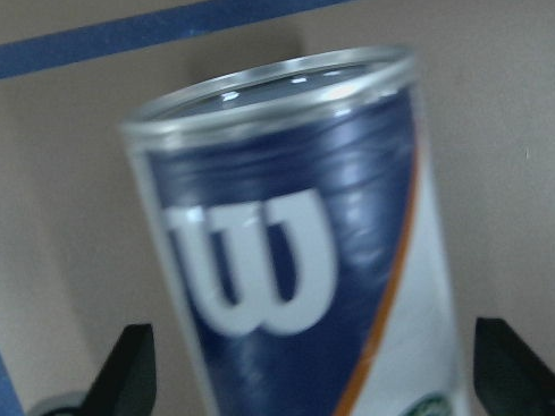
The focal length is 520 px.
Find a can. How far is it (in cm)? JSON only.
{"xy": [283, 172], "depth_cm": 12.7}
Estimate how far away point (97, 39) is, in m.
0.16
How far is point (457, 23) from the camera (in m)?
0.18
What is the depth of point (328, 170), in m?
0.13
